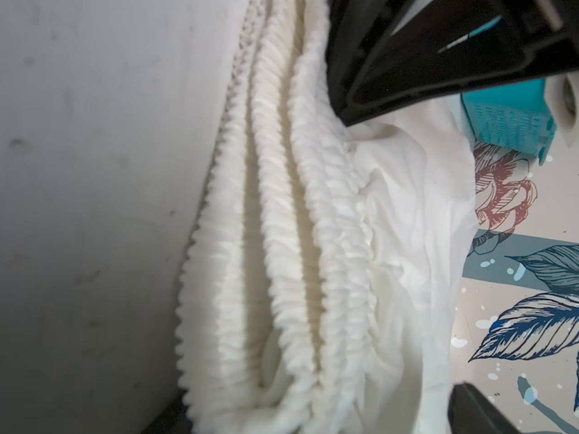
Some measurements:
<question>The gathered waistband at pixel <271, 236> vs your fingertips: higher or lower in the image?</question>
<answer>In the image, the gathered waistband at pixel <271, 236> appears higher than the fingertips.</answer>
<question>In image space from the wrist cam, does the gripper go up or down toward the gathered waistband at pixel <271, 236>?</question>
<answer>Up, in the camera frame.</answer>
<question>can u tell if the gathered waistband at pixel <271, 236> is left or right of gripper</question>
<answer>Going by the photo, left.</answer>
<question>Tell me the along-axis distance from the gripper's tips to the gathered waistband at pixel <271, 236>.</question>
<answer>0.6 cm or so.</answer>
